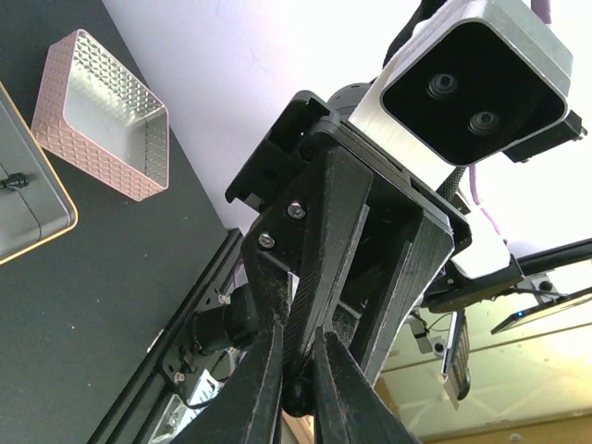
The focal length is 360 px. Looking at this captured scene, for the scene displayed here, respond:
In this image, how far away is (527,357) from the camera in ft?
6.047

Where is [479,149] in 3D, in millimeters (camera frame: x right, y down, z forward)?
(61, -25, 121)

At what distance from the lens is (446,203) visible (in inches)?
6.29

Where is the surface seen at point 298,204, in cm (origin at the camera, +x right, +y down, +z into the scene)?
(0.0, -0.7, 13.9)

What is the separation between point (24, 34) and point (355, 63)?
0.500m

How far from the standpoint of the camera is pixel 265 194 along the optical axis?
16.1 cm

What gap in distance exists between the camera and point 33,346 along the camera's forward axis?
331 millimetres

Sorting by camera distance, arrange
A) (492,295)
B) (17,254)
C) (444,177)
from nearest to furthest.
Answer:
1. (444,177)
2. (17,254)
3. (492,295)

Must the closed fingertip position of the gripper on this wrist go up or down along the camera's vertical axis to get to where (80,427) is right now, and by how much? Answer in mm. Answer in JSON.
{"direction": "down", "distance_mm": 164}

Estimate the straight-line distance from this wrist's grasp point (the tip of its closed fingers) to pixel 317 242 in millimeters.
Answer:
32

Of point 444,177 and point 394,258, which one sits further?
point 444,177

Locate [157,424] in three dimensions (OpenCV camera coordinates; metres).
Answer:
(-0.167, 0.239, 0.430)

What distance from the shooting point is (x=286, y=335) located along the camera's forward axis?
99 millimetres

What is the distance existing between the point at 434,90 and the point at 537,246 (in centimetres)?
80.0

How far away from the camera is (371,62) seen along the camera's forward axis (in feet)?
2.169

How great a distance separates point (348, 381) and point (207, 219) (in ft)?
2.233

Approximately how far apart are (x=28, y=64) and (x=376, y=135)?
482 millimetres

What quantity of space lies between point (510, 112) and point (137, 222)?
50.7cm

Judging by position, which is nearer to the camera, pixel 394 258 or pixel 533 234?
pixel 394 258

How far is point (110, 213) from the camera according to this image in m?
0.477

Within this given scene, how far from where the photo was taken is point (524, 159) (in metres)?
0.123

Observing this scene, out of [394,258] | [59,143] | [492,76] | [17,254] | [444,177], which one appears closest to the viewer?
[492,76]

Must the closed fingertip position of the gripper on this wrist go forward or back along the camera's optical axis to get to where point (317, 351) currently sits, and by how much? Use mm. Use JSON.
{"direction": "back", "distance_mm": 17}

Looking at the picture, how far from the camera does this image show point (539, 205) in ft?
2.348

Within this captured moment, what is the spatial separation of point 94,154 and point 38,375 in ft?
0.812

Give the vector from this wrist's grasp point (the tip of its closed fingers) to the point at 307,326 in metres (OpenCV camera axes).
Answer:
(0.002, -0.006, 0.001)

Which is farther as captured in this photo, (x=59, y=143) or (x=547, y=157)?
(x=547, y=157)
